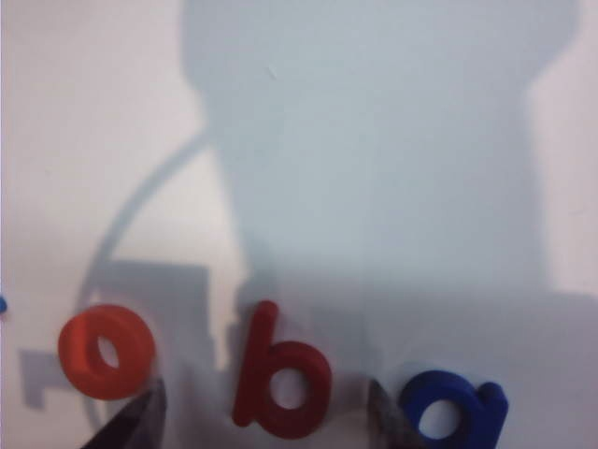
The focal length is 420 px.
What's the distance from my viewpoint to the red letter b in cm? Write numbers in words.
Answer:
Ten centimetres.
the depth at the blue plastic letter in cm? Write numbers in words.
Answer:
Ten centimetres.
